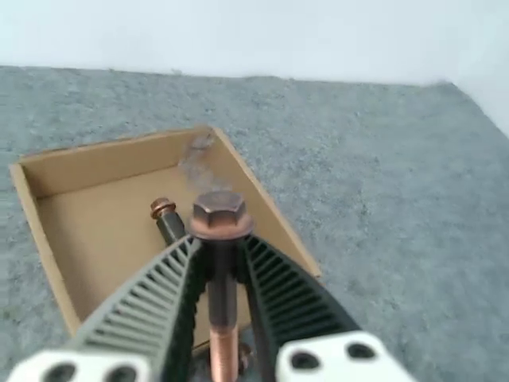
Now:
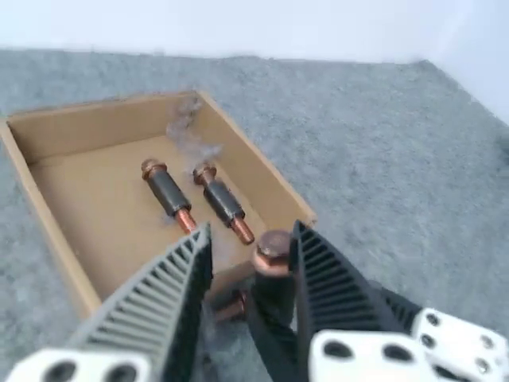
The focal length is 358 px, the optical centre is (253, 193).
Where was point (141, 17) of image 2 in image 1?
[160, 39]
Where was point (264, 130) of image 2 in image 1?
[275, 162]
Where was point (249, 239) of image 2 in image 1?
hidden
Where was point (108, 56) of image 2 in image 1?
[125, 74]
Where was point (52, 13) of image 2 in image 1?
[71, 35]
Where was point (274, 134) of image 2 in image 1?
[285, 166]
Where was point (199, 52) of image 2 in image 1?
[216, 73]
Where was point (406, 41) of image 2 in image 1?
[428, 64]
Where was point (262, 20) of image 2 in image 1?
[282, 43]
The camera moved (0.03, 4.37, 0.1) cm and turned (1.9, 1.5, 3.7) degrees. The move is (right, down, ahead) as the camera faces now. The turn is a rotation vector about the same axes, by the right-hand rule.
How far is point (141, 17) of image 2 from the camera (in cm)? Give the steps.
Match in image 1: (160, 39)
Lens distortion: small
Without the rotation = (160, 39) rotated by (-1.9, -1.5, -3.7) degrees = (142, 58)
Disparity in y = 58 − 17 = 41 px
Pixels from centre = 58 − 193 = -135 px
Depth = (focal length × move down − pixels from centre × move ahead) / disparity = (358 × 4.37 − (-135) × 0.1) / 41 = (1564.46 − (-13.5)) / 41 = 1577.96 / 41 = 38.5 cm
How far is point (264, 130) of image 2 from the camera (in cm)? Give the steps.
Match in image 1: (275, 162)
Lens distortion: small
Without the rotation = (275, 162) rotated by (-1.9, -1.5, -3.7) degrees = (264, 173)
Disparity in y = 173 − 130 = 43 px
Pixels from centre = 173 − 193 = -20 px
Depth = (focal length × move down − pixels from centre × move ahead) / disparity = (358 × 4.37 − (-20) × 0.1) / 43 = (1564.46 − (-2)) / 43 = 1566.46 / 43 = 36.4 cm
